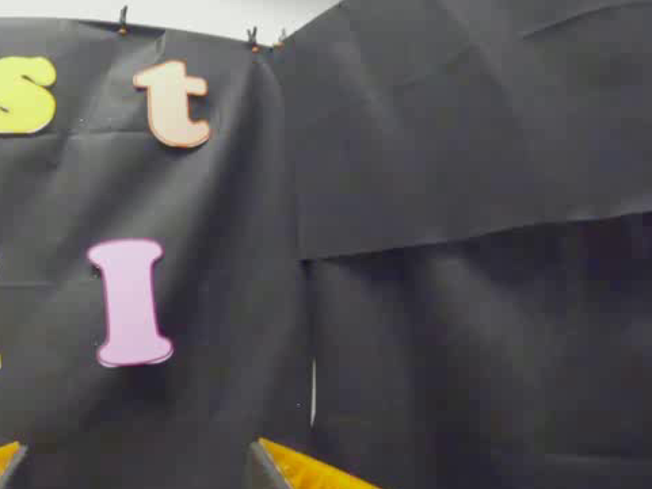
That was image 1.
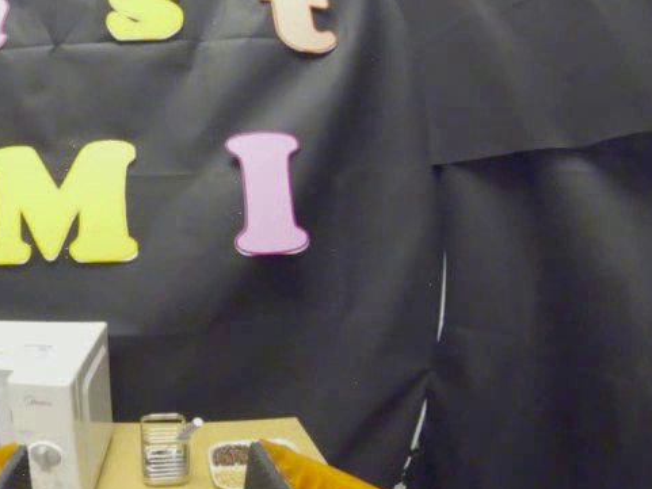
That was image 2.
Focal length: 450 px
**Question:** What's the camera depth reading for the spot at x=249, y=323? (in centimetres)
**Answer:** 100 centimetres

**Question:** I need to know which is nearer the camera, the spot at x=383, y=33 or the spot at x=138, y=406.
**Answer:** The spot at x=138, y=406

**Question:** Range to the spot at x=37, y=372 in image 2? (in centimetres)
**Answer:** 44 centimetres

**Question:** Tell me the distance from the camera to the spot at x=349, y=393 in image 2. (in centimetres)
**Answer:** 111 centimetres

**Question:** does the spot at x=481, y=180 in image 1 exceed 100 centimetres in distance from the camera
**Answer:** No

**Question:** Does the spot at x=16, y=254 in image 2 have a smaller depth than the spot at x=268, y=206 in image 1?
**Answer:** Yes

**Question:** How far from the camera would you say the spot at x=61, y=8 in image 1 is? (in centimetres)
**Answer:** 89 centimetres

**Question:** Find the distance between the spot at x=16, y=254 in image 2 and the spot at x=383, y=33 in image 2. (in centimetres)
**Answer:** 121 centimetres

